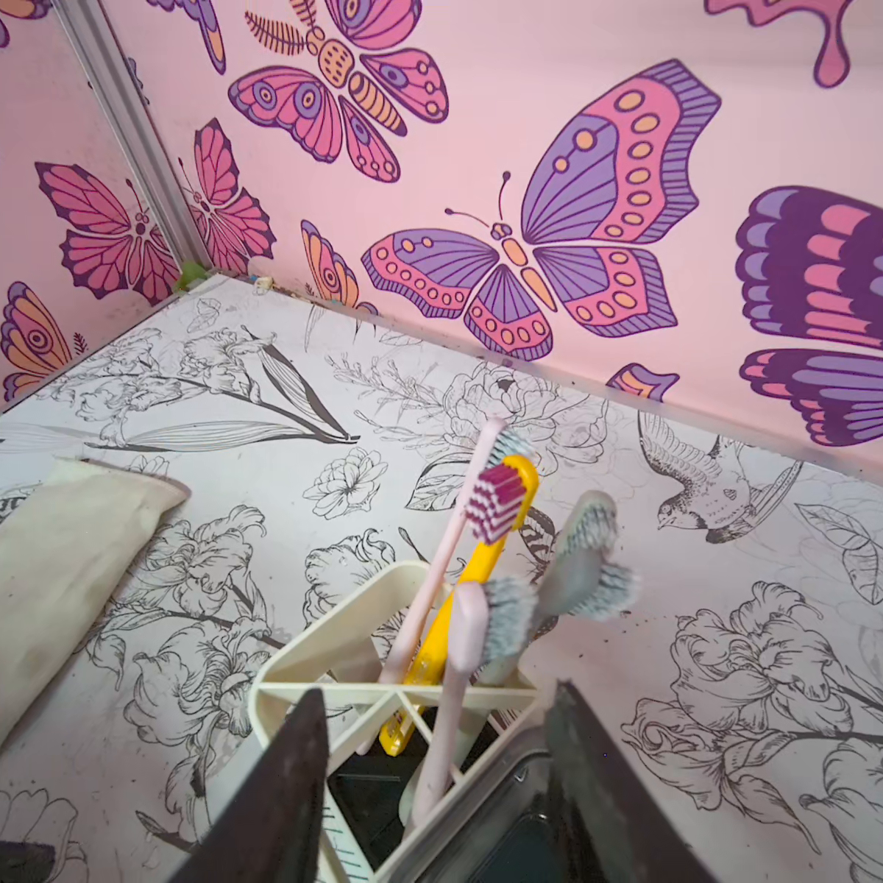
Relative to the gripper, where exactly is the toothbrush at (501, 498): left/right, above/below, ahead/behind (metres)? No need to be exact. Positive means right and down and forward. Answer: [0.02, -0.01, 0.05]
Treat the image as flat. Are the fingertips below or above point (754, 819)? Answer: above
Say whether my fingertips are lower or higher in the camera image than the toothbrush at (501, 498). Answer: lower
